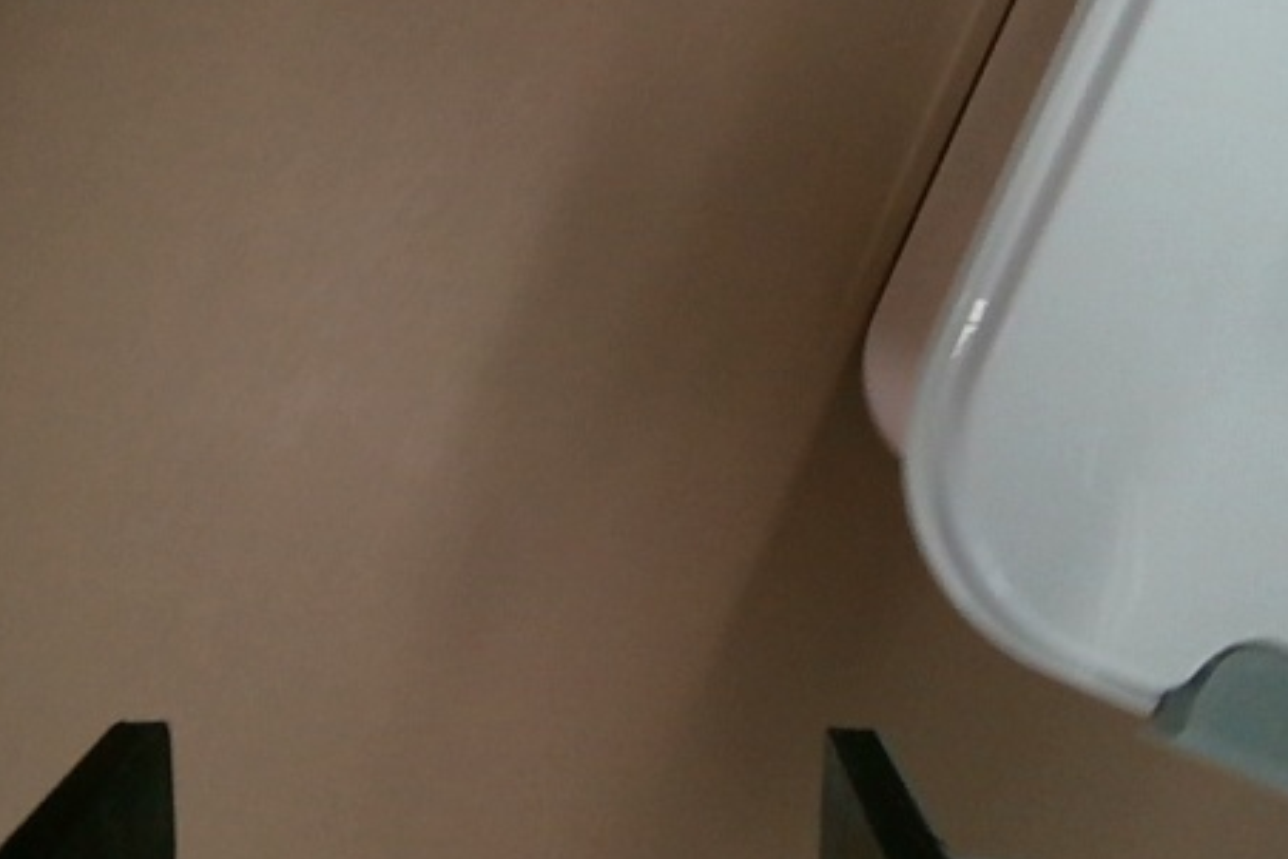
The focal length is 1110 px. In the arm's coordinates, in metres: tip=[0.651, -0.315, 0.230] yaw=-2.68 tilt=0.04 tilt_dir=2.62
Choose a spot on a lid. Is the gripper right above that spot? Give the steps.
Lid: pixel (1192, 425)
Spot straight below the gripper: (528, 436)
Gap right in the picture ≈ 0.156 m
Gap up in the picture ≈ 0.028 m
Picture right, in the arm's axes = (cos(yaw), sin(yaw)) = (cos(-2.68), sin(-2.68)) = (-0.895, -0.445)
Picture up, in the arm's axes = (-sin(yaw), cos(yaw)) = (0.445, -0.895)
Move = gap right * picture right + gap up * picture up = 0.156 * (-0.895, -0.445) + 0.028 * (0.445, -0.895) = (-0.127, -0.094) m
Target = tip + move = (0.651, -0.315) + (-0.127, -0.094) = (0.524, -0.409) m
Distance to move = sqrt((-0.127)^2 + (-0.094)^2) = 0.158 m
Lined up (within 0.02 m)? 0.158 >= 0.02, so no
